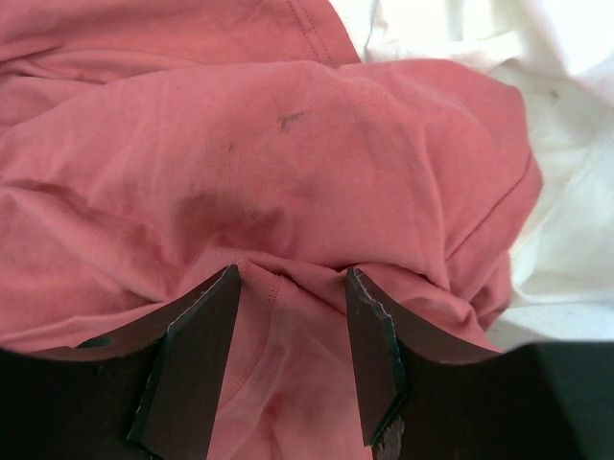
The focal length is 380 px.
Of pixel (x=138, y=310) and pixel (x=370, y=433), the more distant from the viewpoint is pixel (x=138, y=310).
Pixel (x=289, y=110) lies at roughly 158mm from the camera.
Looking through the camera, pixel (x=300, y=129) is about 157mm away.
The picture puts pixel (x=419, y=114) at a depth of 145mm.
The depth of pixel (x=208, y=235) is 169mm.
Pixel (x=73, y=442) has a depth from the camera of 51mm.
